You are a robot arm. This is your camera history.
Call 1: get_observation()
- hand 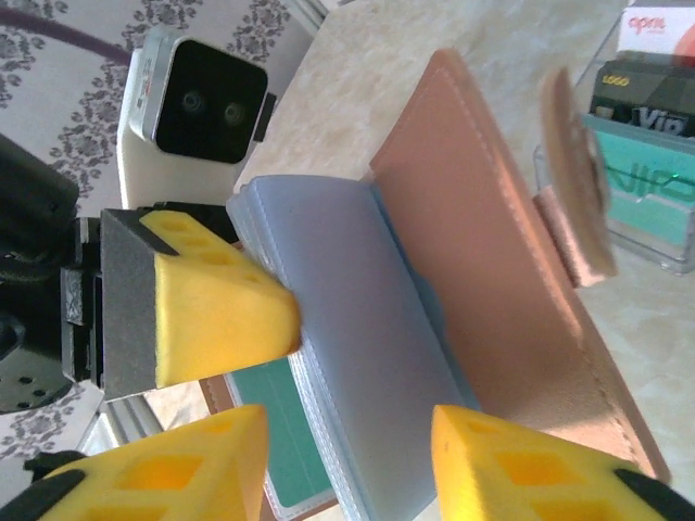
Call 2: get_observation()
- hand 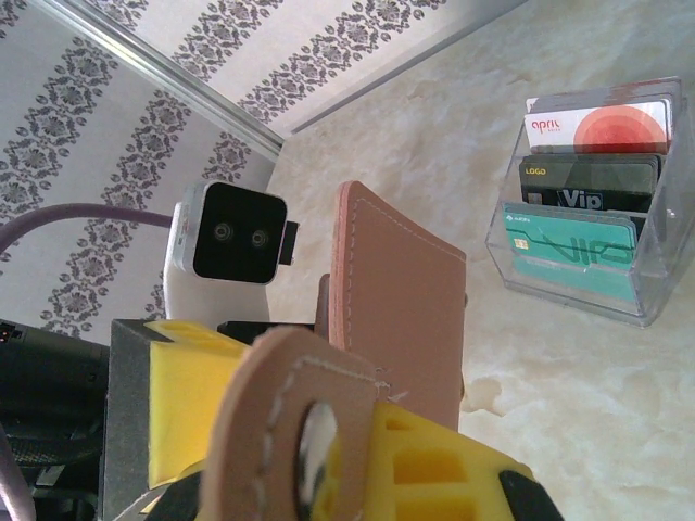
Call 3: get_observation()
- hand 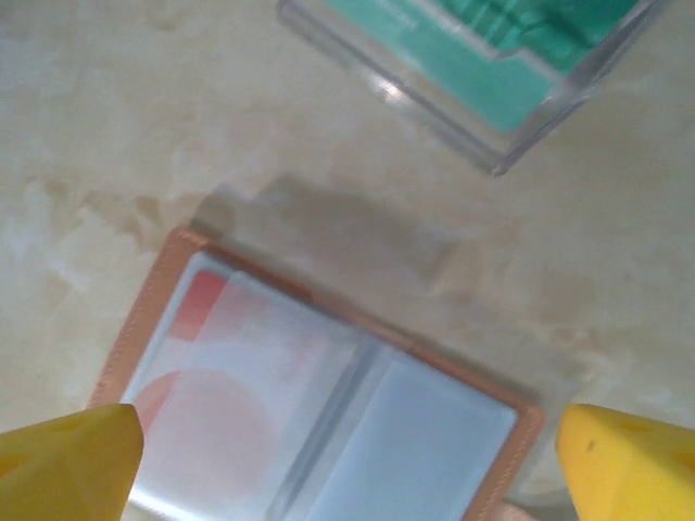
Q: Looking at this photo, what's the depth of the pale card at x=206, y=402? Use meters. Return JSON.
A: {"result_m": 0.157}
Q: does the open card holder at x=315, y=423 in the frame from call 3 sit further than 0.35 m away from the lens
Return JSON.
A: {"result": false}
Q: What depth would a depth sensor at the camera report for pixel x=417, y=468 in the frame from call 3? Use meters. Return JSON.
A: {"result_m": 0.160}
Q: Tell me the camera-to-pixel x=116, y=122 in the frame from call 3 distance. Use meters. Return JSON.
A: {"result_m": 0.164}
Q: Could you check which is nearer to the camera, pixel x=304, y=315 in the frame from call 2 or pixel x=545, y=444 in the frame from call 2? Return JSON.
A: {"result": "pixel x=545, y=444 in the frame from call 2"}
